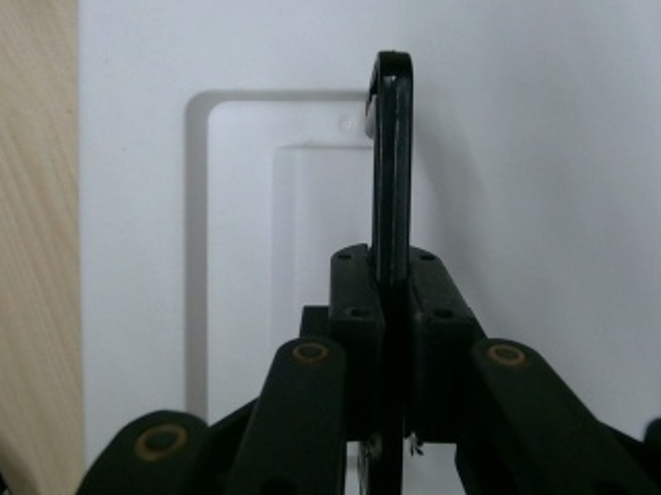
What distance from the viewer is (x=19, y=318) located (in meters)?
0.20

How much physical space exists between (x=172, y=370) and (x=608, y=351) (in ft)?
0.56

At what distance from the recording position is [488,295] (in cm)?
16.6

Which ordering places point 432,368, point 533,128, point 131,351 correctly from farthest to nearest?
point 131,351 → point 533,128 → point 432,368

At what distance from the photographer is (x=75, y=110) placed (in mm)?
197

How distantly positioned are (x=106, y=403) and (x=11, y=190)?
103mm

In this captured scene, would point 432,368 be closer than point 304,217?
Yes

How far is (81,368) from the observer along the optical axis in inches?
7.97

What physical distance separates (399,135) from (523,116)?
0.10 meters

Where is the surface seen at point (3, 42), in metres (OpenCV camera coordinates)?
(-0.143, -0.090, 0.196)

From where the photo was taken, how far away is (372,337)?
3.05 inches

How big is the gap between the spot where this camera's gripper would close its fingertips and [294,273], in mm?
64

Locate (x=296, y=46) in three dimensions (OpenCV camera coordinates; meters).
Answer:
(-0.013, -0.075, 0.166)

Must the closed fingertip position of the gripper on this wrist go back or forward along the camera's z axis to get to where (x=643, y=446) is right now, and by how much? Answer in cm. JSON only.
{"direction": "back", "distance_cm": 5.4}

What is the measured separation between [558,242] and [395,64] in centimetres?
11.2

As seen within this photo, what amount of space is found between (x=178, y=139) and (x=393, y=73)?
0.11 meters

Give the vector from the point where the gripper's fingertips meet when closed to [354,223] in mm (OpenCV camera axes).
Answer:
(-1, -15, 54)

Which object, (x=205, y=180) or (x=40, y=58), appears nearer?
(x=205, y=180)

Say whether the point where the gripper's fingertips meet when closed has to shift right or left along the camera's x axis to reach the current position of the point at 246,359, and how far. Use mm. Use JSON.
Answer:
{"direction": "left", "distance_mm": 43}

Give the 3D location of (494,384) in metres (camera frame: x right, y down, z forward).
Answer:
(0.024, 0.020, 0.065)

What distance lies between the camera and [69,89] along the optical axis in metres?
0.20

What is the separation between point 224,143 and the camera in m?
0.17

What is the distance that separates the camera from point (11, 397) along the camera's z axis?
20.4 centimetres

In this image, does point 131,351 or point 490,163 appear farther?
point 131,351

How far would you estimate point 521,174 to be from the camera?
16.4cm

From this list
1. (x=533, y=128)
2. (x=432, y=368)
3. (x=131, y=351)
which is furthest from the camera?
(x=131, y=351)

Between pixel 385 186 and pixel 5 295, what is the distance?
0.20 metres
